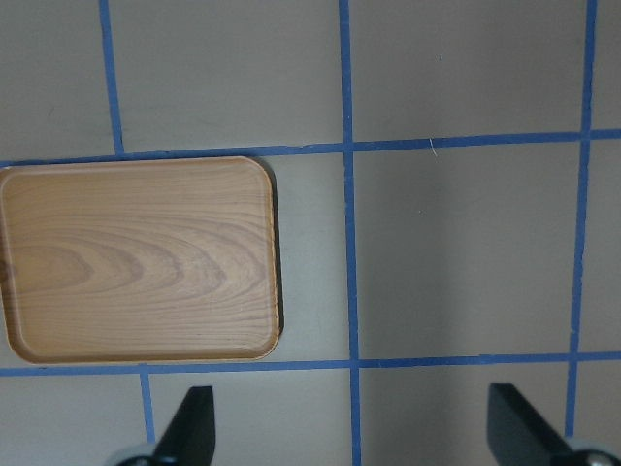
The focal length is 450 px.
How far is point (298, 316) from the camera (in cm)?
50.3
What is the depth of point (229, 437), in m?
0.530
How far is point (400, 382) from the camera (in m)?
0.511
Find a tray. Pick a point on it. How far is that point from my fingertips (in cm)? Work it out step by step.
Where the fingertips would meet: pixel (348, 396), depth: about 16.0 cm
Tray: pixel (136, 257), depth: about 49.8 cm
Forward = object depth - fingertip depth = 49.8 - 16.0 = 33.8 cm
Right of the fingertips: about -20.8 cm
Down from the fingertips: about -3.2 cm
Distance = sqrt(forward^2 + right^2 + down^2) = sqrt(33.8^2 + (-20.8)^2 + (-3.2)^2) = 39.8 cm
